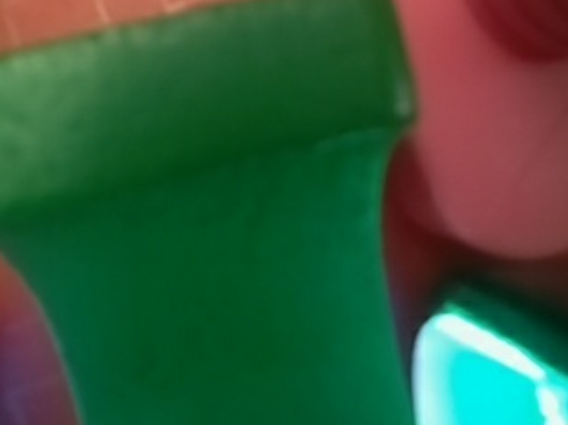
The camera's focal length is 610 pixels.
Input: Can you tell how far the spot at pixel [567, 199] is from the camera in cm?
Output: 5.9 cm.
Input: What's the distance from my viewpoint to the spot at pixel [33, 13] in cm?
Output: 6.1 cm.
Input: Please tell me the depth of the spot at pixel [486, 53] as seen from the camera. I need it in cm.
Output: 5.5 cm.
